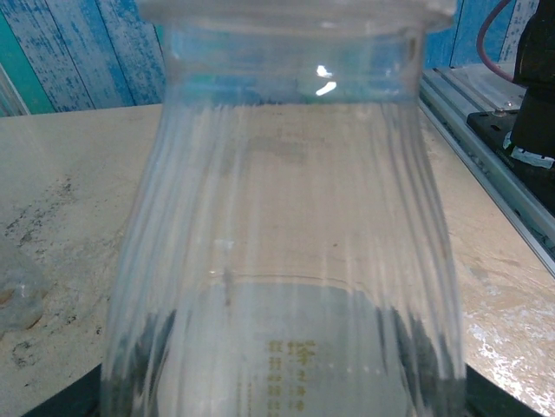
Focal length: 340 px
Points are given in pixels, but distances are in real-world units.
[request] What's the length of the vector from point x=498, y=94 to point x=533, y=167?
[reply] around 8.2 inches
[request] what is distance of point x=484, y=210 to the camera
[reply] around 11.3 inches
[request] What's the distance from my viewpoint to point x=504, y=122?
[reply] around 15.3 inches
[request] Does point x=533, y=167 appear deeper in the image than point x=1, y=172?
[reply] nope
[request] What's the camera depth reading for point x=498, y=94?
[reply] around 18.5 inches
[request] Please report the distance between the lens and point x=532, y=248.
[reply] around 9.8 inches
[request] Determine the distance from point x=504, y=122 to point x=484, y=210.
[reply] around 6.7 inches
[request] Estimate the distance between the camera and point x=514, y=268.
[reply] around 9.3 inches
